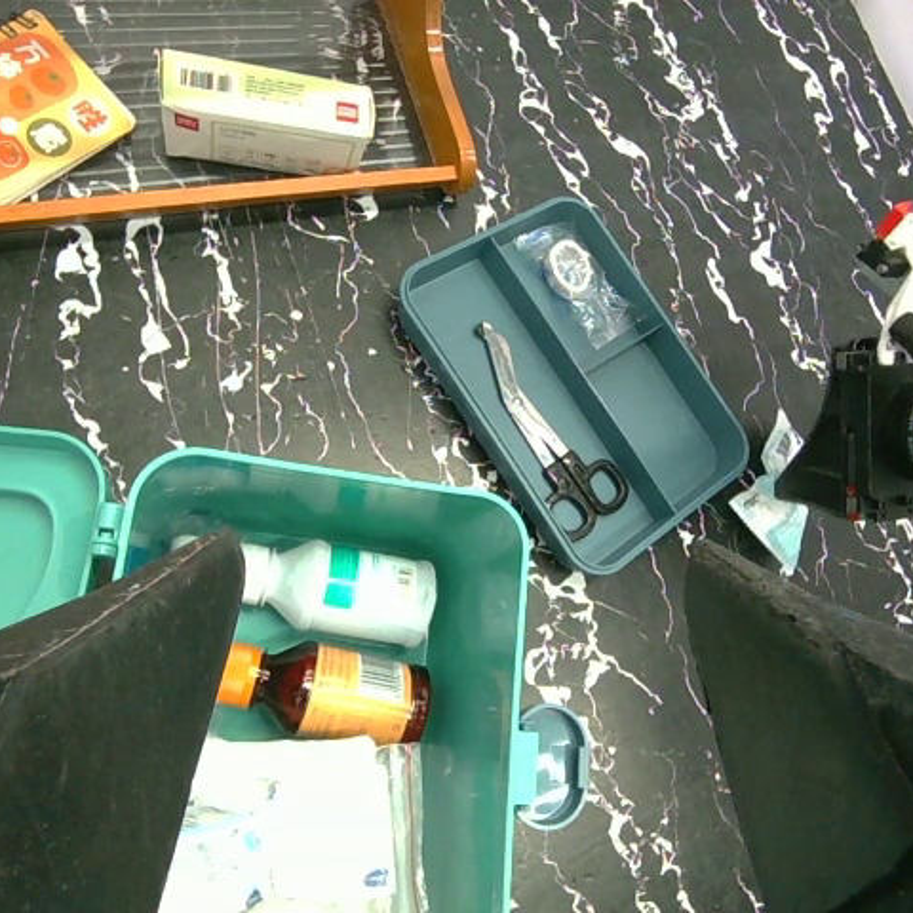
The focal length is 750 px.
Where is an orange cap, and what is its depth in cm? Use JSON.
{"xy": [242, 693], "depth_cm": 34.3}
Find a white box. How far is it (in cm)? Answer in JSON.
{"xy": [229, 113], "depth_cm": 39.3}
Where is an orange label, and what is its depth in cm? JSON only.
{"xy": [360, 695], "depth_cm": 34.8}
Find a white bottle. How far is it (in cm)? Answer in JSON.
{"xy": [343, 590], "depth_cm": 35.7}
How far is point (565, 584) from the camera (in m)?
0.45
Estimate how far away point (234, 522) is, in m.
0.36
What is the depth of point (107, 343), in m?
0.40
